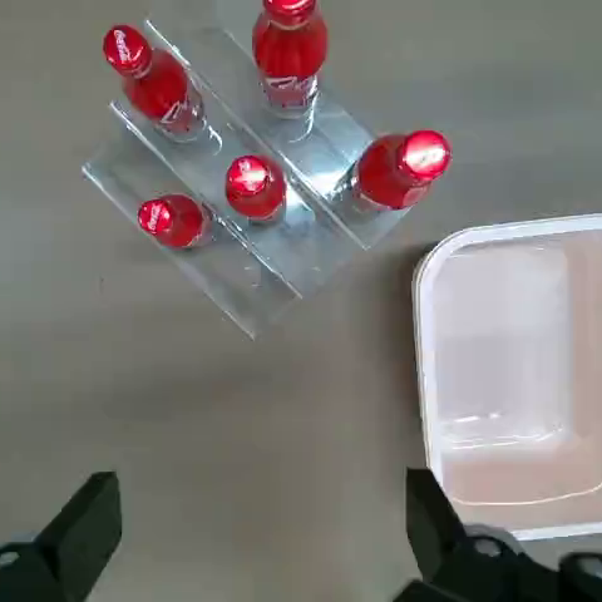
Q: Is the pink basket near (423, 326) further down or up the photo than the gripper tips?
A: In the photo, the pink basket near (423, 326) appears further up.
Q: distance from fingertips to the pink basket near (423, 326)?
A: The Euclidean distance from the gripper fingertips to the pink basket near (423, 326) is 34.4cm.
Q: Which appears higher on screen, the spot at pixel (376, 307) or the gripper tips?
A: The spot at pixel (376, 307) is higher in the shot.
